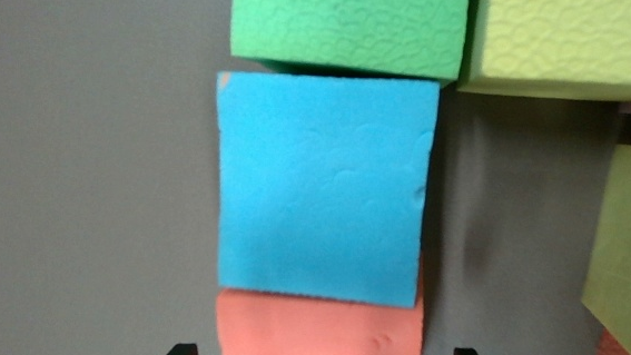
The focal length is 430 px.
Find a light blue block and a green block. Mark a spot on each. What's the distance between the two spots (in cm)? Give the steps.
Light blue block: pixel (324, 157), depth ≈ 11.8 cm
Green block: pixel (358, 2), depth ≈ 10.6 cm
Difference across the image ≈ 3.8 cm
Depth difference = 11.8 - 10.6 = 1.2 cm
Straight-line distance = √(difference across the image² + depth difference²) = √(3.8² + 1.2²) = 4.0 cm
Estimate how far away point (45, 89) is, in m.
0.182
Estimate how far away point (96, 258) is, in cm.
19.8
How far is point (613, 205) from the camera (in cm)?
15.3
